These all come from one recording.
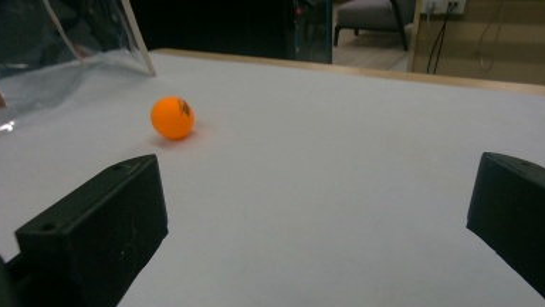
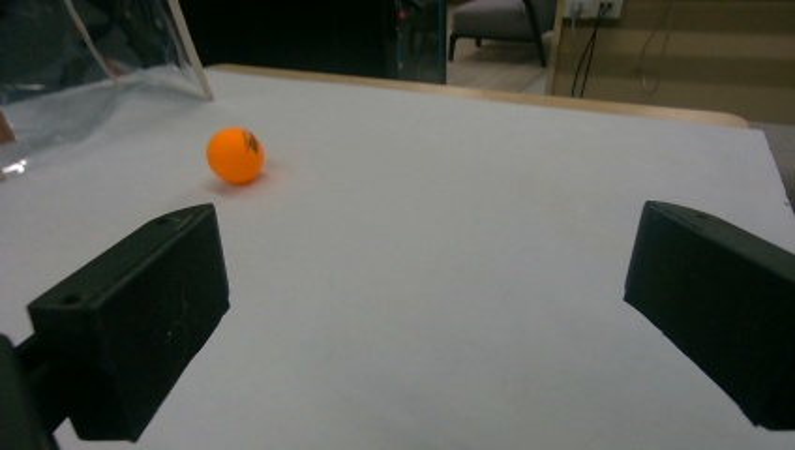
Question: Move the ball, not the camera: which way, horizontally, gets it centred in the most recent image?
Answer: right

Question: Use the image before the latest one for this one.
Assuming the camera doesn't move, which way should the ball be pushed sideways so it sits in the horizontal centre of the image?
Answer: right

